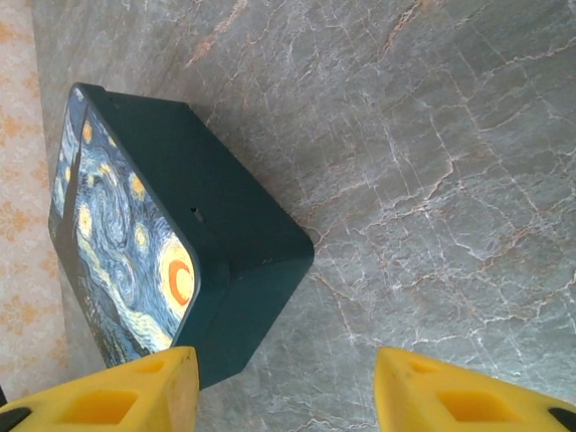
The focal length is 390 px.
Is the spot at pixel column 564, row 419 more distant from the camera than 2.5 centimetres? yes
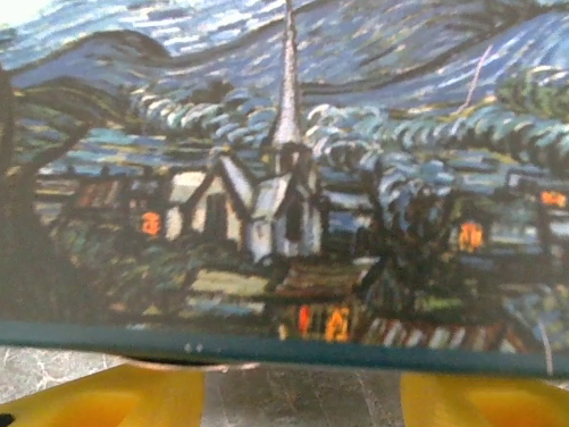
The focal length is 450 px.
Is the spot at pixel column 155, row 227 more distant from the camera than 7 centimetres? no
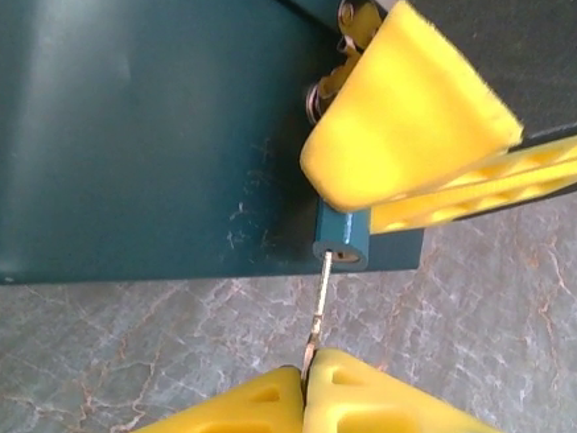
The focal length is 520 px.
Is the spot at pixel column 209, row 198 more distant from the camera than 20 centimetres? no
